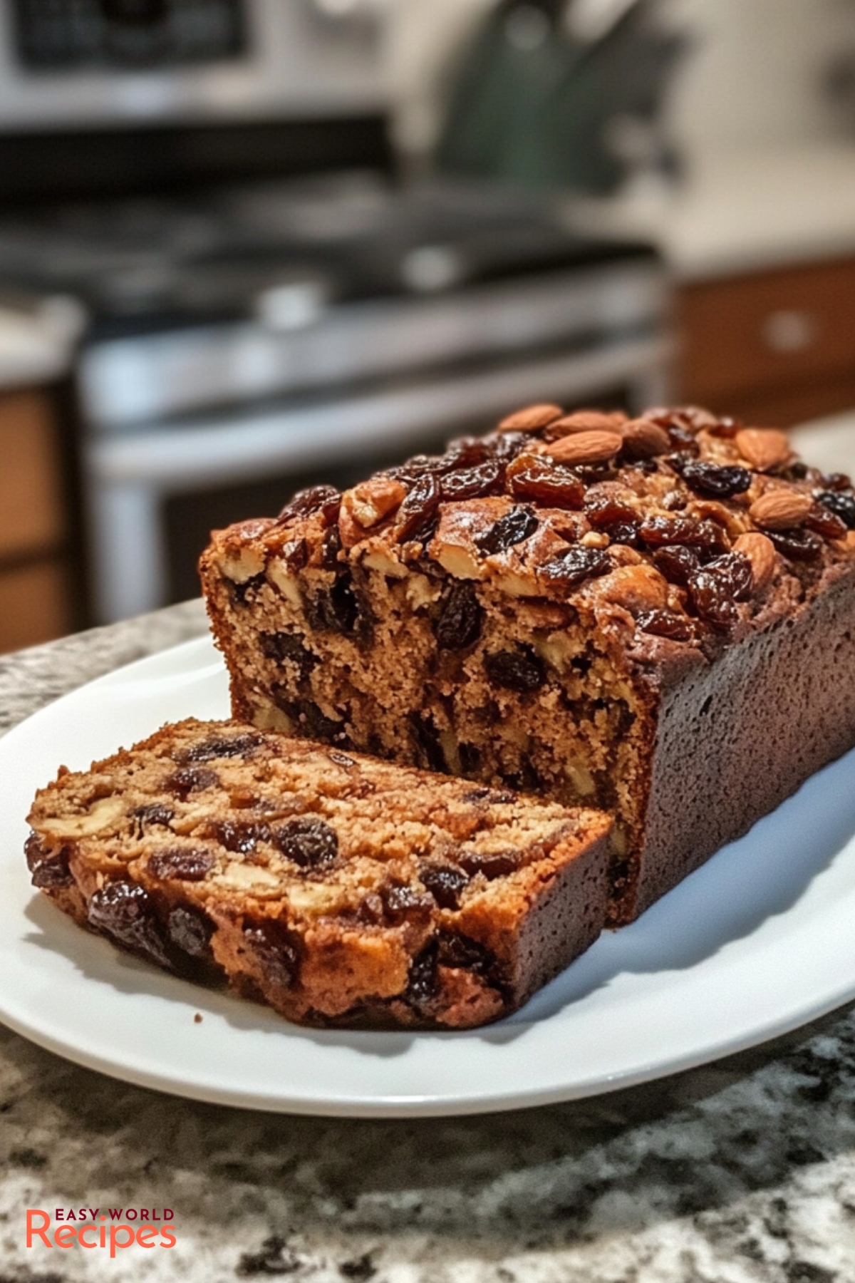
Measure longest side of the dried fruit piece @ column 712, row 477. Roughly is fine. Write numbers in words.
Two centimetres.
